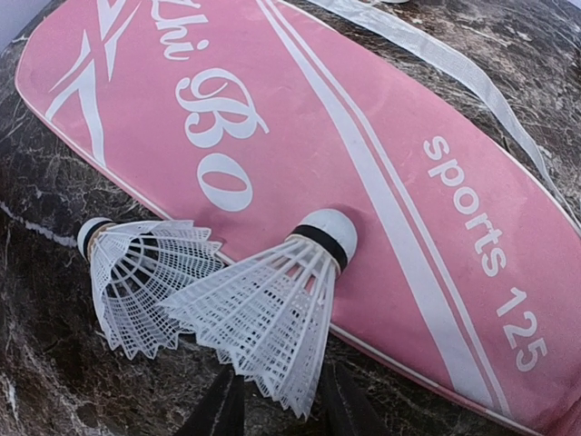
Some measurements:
Prompt: How far is the spot at pixel <471, 265> from where the picture was taken?
a. 126 mm
b. 69 mm
c. 37 mm
d. 233 mm
Response: a. 126 mm

Prompt: Looking at this photo, what's the depth of the spot at pixel <178, 261>?
a. 511 mm
b. 150 mm
c. 277 mm
Response: b. 150 mm

Prompt: depth check: the spot at pixel <295, 289> vs the spot at pixel <525, 198>, which is farther
a. the spot at pixel <525, 198>
b. the spot at pixel <295, 289>
Response: a. the spot at pixel <525, 198>

Prompt: What's the range from the camera to the spot at pixel <444, 242>?
a. 131 mm
b. 65 mm
c. 265 mm
Response: a. 131 mm

Prompt: What's the camera's distance to the spot at pixel <114, 232>?
a. 122 mm
b. 235 mm
c. 454 mm
Response: a. 122 mm

Prompt: The spot at pixel <348, 110> is how far from the camera?
a. 154 mm
b. 92 mm
Response: a. 154 mm

